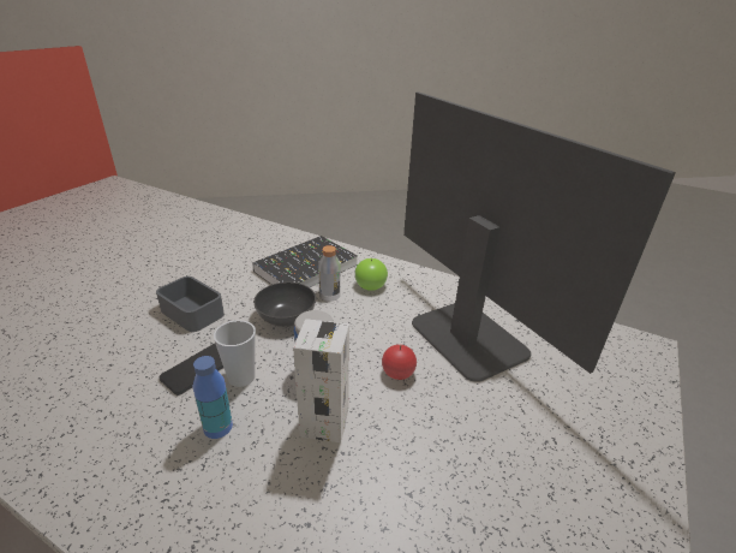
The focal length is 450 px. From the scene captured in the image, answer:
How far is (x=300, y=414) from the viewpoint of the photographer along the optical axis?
2.334ft

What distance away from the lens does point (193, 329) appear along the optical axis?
37.59 inches

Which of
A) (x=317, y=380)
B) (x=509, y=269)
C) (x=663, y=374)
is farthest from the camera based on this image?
(x=663, y=374)

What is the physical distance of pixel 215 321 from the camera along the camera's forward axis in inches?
38.97

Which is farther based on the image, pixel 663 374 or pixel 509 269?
pixel 663 374

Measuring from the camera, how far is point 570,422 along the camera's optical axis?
78.8cm

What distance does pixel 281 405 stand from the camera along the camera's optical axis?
0.798m

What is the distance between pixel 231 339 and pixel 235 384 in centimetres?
8.2

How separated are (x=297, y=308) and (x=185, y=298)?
0.879 feet

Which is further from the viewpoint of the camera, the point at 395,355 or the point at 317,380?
the point at 395,355

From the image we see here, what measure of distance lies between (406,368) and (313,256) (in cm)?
47.4

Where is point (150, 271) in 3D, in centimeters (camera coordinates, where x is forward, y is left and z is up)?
(115.5, 56.2, 1.4)

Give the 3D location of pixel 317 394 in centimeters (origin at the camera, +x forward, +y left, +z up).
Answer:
(68.3, 7.7, -18.0)

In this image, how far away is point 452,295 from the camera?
1108mm

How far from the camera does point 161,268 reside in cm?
116.6

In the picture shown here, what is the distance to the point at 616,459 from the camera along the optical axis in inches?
28.65

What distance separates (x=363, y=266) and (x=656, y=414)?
25.65 inches

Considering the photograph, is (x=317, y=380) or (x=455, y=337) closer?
(x=317, y=380)

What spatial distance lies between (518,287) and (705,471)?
1.532m

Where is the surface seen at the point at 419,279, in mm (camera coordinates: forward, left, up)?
(1163, -133, -8)

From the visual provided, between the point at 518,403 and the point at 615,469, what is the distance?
176 mm

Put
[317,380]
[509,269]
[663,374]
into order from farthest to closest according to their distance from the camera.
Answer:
[663,374] > [509,269] > [317,380]

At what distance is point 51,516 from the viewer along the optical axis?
62.0 cm
